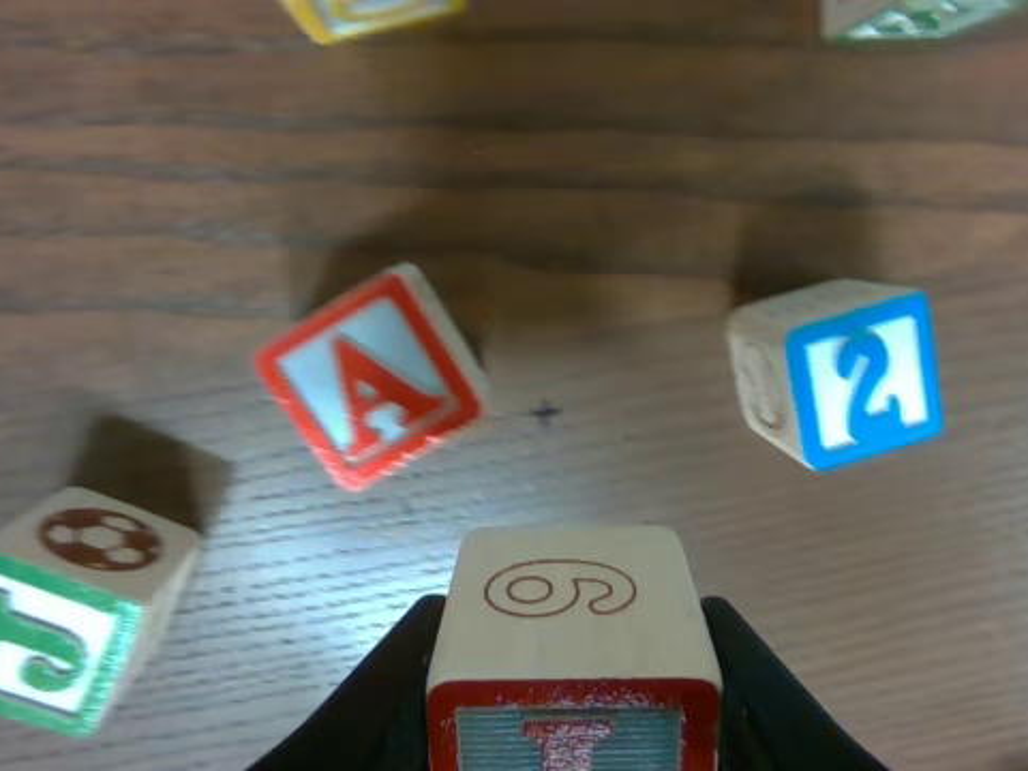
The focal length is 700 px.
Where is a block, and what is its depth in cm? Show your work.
Location: (575, 671)
Opposite edges: (435, 648), (712, 648)
Apparent size = 712 - 435 = 277 px
Real size: about 2.9 cm
Depth = focal length * real size / apparent size = 700 * 2.9 / 277 = 7.3 cm
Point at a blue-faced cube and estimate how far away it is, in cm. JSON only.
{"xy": [832, 341], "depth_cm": 13.0}
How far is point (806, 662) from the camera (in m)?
0.181
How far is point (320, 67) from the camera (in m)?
0.135
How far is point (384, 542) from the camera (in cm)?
15.8
